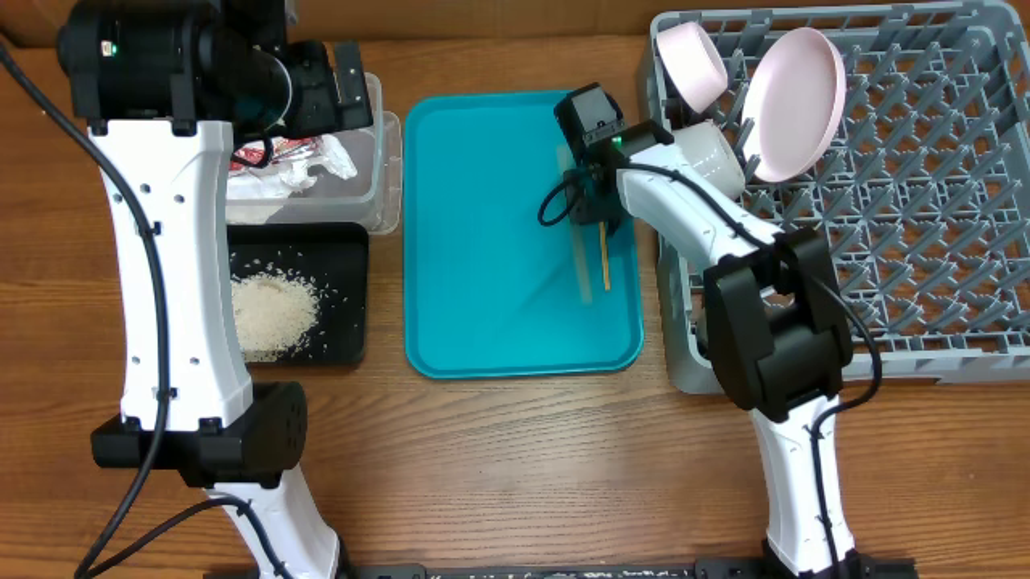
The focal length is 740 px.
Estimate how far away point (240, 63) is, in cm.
43.1
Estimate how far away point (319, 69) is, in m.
0.557
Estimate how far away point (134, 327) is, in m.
0.415
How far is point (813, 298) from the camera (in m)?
0.549
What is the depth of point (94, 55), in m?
0.384
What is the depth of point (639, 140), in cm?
70.0
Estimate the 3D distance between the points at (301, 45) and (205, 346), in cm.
25.7
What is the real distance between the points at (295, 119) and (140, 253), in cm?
19.6
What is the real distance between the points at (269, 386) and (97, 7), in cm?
25.2
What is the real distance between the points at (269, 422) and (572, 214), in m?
0.509
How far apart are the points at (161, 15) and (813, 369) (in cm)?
49.4
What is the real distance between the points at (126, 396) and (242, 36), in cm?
22.1
